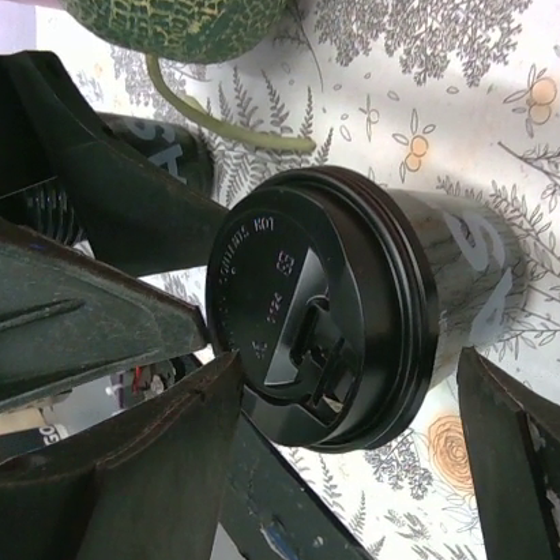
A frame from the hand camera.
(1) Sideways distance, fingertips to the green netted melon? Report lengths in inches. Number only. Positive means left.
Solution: 3.0
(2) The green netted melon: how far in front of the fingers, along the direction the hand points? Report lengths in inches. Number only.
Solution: 5.6
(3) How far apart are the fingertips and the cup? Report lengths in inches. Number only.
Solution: 0.5
